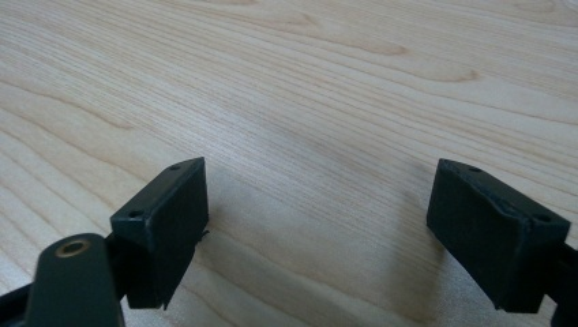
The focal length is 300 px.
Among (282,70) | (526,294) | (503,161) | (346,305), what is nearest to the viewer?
(526,294)

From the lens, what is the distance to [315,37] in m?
0.15

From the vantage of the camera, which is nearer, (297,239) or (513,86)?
(297,239)

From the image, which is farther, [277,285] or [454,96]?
[454,96]

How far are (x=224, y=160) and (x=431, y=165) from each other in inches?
3.17

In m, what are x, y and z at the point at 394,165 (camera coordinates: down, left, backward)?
(0.000, -0.041, -0.114)

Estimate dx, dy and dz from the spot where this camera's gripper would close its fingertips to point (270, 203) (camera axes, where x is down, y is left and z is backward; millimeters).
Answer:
(6, 15, 5)

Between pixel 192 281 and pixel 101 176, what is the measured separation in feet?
0.18

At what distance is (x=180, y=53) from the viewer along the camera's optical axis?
0.14 metres

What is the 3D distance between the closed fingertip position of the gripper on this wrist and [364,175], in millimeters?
21

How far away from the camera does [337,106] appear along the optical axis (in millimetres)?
127

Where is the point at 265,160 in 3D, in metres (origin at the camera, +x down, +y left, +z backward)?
(-0.002, 0.009, -0.116)

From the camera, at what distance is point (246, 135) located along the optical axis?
121mm

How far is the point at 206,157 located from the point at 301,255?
0.173ft

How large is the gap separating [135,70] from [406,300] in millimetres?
147

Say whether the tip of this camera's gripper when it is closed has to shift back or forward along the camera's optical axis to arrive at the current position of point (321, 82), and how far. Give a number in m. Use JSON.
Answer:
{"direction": "forward", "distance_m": 0.021}

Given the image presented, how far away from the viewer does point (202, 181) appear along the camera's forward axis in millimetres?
89

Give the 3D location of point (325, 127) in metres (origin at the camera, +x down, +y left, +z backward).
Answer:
(-0.015, -0.015, -0.122)

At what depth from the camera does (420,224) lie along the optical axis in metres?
0.10

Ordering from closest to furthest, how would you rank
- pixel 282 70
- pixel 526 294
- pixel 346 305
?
pixel 526 294
pixel 346 305
pixel 282 70

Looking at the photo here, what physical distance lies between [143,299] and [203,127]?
0.07 m

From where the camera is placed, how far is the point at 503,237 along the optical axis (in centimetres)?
6.1

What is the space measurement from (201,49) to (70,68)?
0.06 meters

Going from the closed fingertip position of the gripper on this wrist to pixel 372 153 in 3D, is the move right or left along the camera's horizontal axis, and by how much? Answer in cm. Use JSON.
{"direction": "right", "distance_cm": 2.4}

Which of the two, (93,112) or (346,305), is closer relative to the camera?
(346,305)

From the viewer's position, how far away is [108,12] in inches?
6.20

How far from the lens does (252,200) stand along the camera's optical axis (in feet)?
0.35
